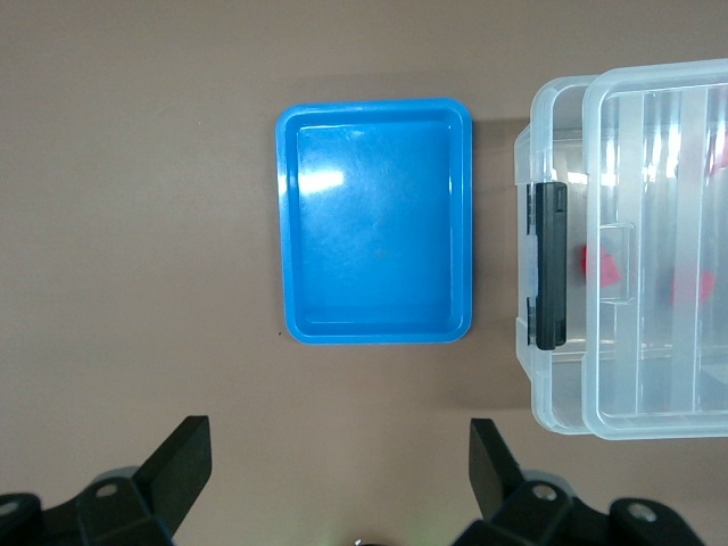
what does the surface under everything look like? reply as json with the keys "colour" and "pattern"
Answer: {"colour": "beige-brown", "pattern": "plain"}
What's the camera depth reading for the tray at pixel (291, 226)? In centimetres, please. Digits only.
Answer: 63
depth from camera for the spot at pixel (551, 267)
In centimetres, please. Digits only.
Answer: 46
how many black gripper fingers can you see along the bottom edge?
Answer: two of them
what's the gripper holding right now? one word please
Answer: nothing
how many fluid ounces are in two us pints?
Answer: there are 32 us fluid ounces in two us pints.
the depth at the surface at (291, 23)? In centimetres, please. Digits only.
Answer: 61
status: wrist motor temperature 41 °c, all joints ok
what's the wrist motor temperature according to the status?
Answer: the wrist motor is at 41 °c.
